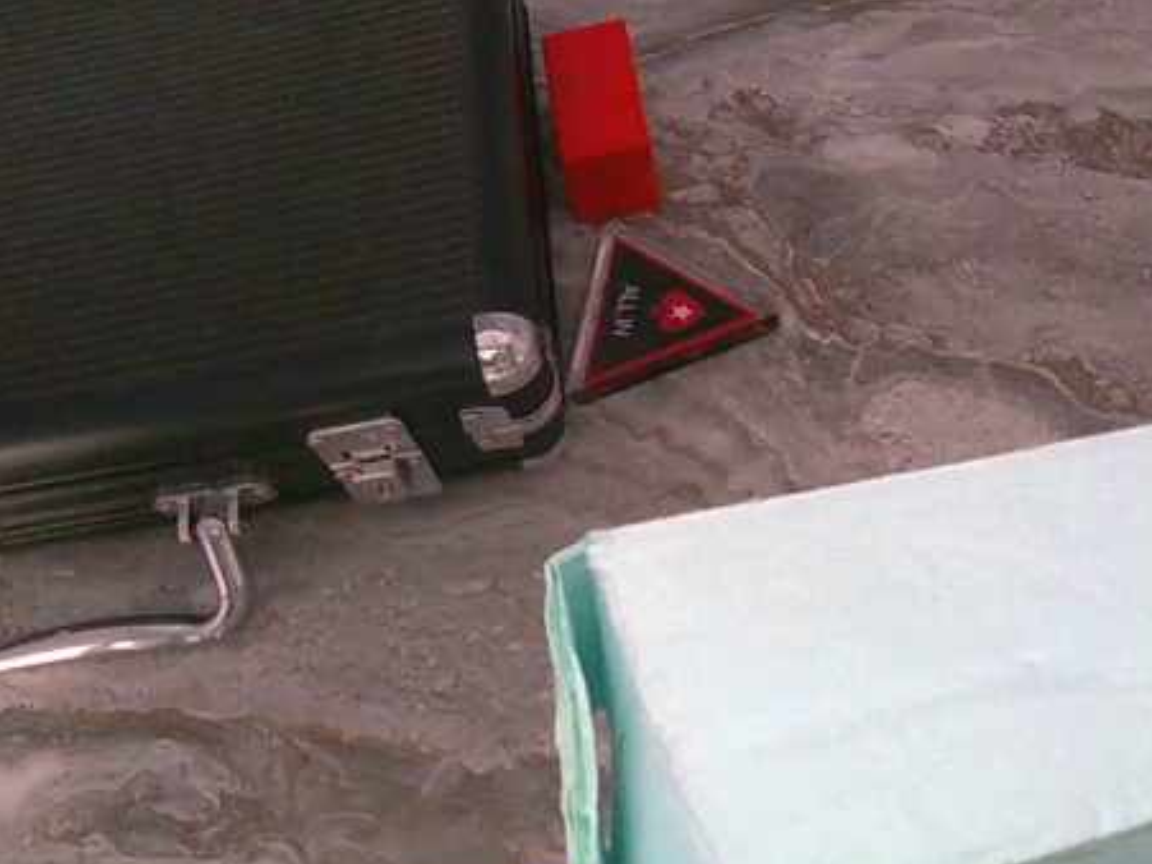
<question>What's the physical length of the red block? Tell me briefly.</question>
<answer>It comes to about 65 mm.</answer>
<question>I'd like to know the distance between the red block at [601, 131] and the small red-edged black triangle at [652, 320]. Tell me briefly.</question>
<answer>Estimated: 65 mm.</answer>
<question>how wide would u say the red block is
Tell me briefly.</question>
<answer>Looks like 30 mm.</answer>
